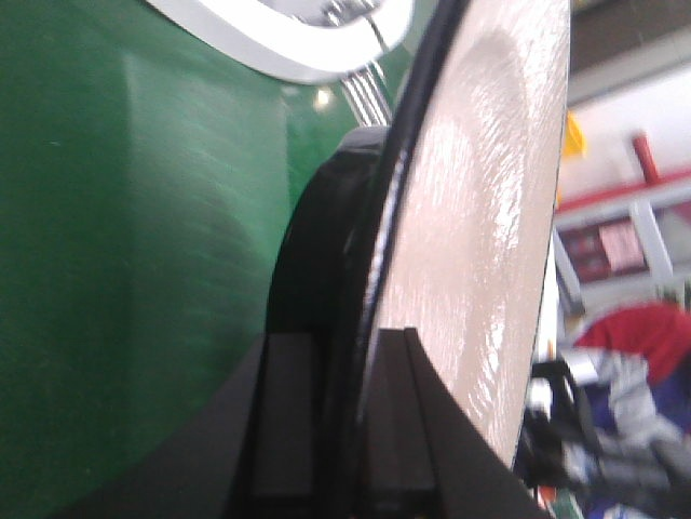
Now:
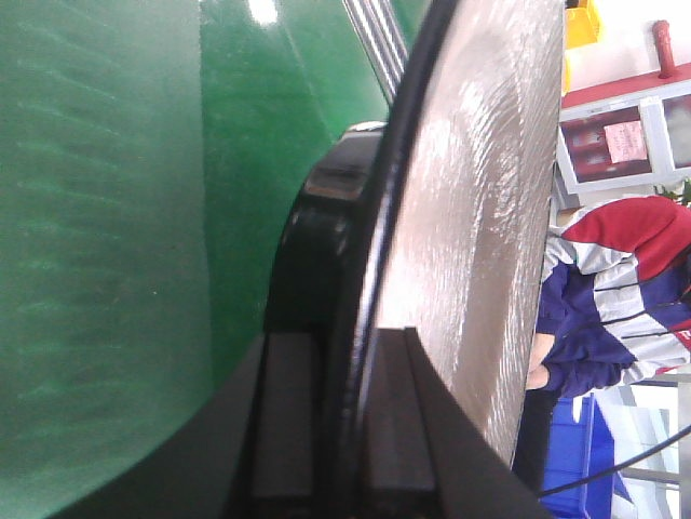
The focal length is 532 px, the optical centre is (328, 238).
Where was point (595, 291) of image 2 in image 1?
[612, 395]
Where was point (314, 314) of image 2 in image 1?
on the gripper
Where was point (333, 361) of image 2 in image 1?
on the gripper
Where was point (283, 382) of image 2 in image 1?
on the gripper
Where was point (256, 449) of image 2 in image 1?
on the gripper
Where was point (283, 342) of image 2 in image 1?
on the gripper
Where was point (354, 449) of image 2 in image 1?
on the gripper
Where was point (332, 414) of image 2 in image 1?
on the gripper
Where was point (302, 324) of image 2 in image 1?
on the gripper
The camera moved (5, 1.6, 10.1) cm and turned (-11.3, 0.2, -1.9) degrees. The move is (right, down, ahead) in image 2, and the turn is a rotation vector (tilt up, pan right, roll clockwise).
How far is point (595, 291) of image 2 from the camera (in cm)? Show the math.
In image 1: (612, 395)
Lens distortion: small
Without the rotation = (612, 395) rotated by (11.3, -0.2, 1.9) degrees = (595, 295)
Disparity in y = 295 - 291 = 4 px, too small to triangulate
Estimated depth: about 115.7 cm
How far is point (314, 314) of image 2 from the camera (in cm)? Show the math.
In image 1: it moves with the camera, so can't triangulate
Estimated depth: about 10.6 cm
